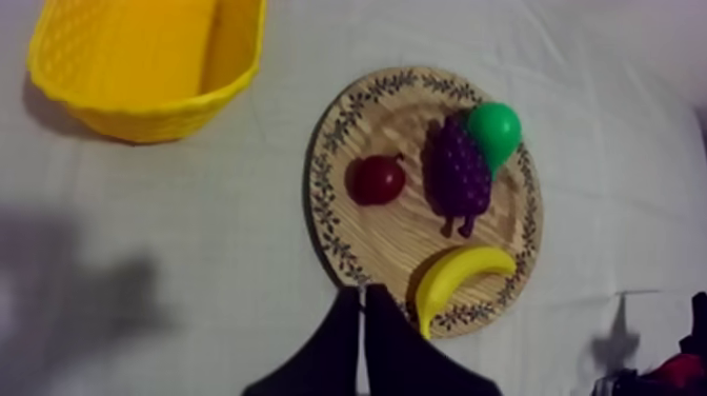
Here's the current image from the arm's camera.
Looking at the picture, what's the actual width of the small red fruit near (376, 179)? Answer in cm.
5.5 cm

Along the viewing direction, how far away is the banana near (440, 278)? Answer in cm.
40.9 cm

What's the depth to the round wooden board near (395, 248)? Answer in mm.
436 mm

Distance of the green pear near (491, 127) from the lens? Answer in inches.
17.5 in

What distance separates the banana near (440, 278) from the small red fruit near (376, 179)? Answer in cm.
12.2 cm

